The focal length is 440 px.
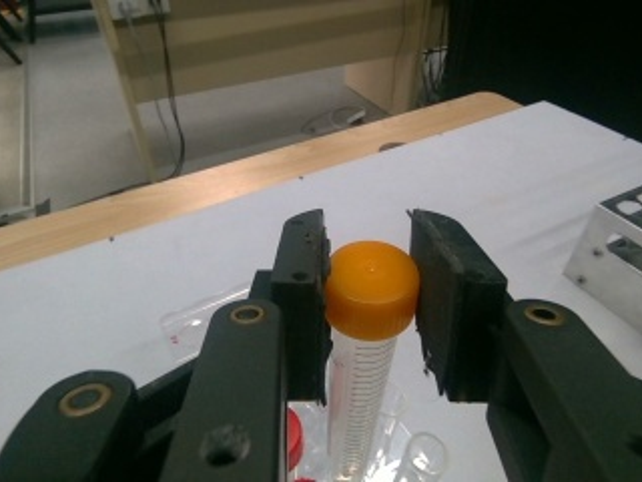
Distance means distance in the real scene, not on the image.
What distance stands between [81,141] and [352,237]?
1953 millimetres

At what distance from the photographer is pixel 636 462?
4.6 cm

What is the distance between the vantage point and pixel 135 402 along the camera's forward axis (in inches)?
2.41

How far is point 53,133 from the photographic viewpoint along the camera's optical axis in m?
2.020

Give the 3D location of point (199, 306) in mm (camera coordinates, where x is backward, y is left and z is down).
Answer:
(-341, 95, 51)

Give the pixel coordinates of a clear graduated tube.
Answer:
(372, 292)

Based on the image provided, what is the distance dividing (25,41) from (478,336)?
3960mm

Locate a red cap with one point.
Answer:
(295, 442)

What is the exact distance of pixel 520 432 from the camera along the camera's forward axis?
0.231 feet

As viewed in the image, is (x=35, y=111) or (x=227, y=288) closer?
(x=227, y=288)

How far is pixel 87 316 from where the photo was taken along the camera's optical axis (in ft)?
1.097

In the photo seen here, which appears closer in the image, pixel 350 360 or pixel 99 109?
pixel 350 360

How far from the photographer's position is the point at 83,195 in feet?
5.328

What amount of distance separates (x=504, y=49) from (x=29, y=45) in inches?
126.56

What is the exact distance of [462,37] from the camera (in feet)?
4.638

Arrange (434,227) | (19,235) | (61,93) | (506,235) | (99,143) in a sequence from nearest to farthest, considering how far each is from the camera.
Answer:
(434,227), (506,235), (19,235), (99,143), (61,93)

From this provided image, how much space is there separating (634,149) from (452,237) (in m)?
0.560

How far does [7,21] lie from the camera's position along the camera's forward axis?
297.0 cm

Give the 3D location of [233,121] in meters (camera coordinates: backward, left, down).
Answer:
(-2.042, 0.408, -0.559)
